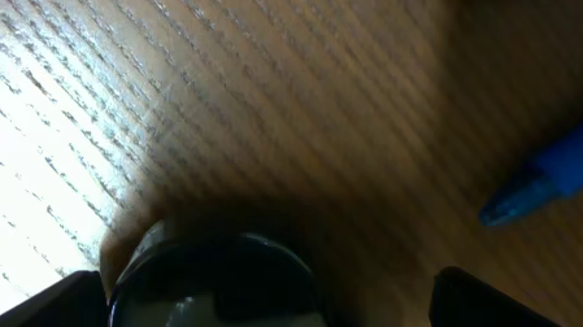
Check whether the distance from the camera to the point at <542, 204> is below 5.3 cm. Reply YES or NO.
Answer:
NO
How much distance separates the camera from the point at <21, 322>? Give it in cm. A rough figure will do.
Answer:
The point at <21, 322> sits about 7 cm away.
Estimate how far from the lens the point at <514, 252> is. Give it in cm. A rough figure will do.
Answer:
About 11 cm.
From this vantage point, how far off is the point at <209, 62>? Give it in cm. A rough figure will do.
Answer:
It's about 9 cm away.
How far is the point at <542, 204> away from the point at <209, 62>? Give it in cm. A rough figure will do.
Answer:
~8 cm
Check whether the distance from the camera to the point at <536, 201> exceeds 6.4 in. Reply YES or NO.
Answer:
NO
